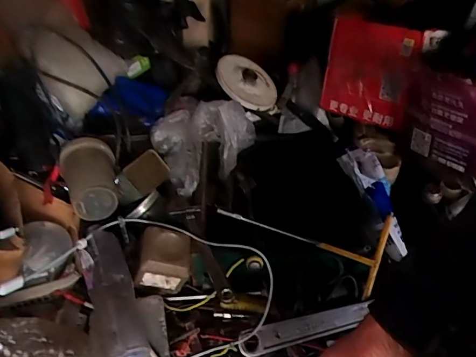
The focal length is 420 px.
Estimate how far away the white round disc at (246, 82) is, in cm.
96.9
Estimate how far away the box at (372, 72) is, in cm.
86.0
